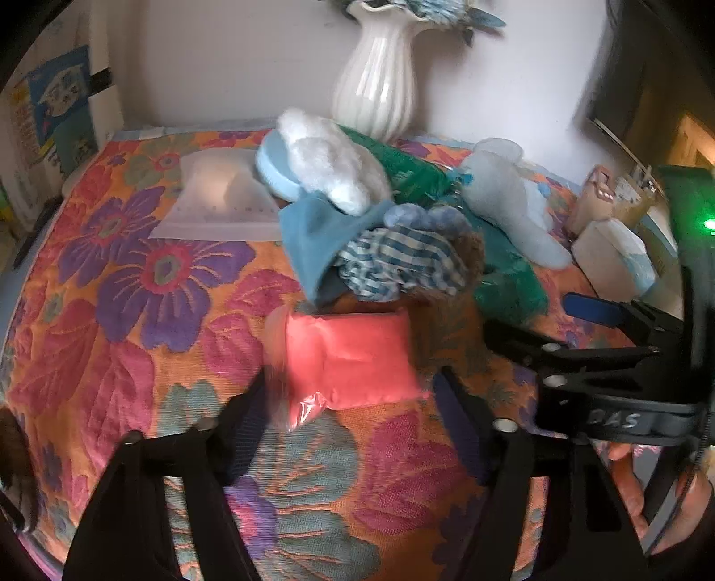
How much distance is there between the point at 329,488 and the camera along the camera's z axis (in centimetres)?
9.3

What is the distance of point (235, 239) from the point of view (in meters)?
0.140

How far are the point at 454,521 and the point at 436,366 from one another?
0.262 ft

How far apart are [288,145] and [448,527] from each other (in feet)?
0.673

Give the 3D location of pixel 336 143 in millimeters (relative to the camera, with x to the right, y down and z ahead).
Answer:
(-10, -82, 128)

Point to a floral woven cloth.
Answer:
(133, 322)

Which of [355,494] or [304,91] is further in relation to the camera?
[304,91]

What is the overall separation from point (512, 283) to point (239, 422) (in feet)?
0.470

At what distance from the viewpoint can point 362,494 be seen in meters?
0.093

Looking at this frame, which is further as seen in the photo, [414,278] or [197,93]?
[197,93]

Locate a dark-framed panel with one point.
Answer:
[626,90]

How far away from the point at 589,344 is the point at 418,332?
0.154 metres

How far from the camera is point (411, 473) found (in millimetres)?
101

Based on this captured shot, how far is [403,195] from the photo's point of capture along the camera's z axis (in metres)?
0.193

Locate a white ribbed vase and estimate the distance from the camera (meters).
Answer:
(378, 85), 0.198 meters

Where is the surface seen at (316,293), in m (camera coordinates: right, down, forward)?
(-0.017, -0.003, 0.122)

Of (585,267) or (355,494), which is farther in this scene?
(585,267)

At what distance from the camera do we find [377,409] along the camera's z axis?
117mm

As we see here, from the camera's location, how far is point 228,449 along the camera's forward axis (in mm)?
64

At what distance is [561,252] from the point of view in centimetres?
19.4

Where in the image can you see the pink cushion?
[352, 357]
